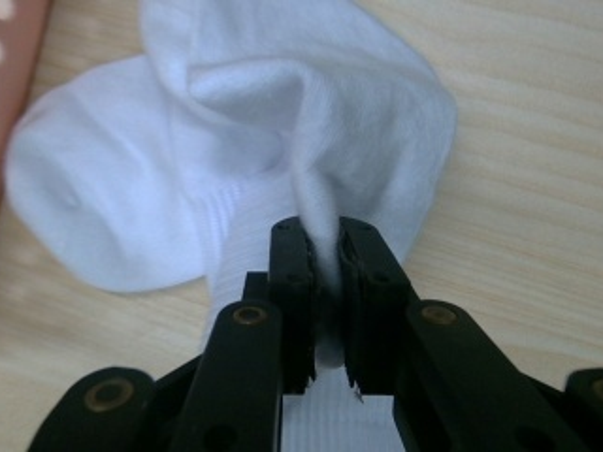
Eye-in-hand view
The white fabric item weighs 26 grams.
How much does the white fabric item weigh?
The white fabric item weighs 26 grams.

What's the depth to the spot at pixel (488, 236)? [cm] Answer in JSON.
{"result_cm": 14.7}

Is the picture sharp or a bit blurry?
The picture is a bit blurry and soft.

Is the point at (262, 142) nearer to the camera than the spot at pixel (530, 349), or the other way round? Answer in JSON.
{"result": "point at (262, 142)"}

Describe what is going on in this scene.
A black two-jawed gripper is pinching a fold of soft white fabric, which has ribbed parts. The fabric lies on a pale surface with a wood grain pattern. Part of a reddish-brown object with pale spots shows at the upper left edge.

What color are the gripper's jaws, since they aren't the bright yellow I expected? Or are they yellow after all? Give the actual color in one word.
Black

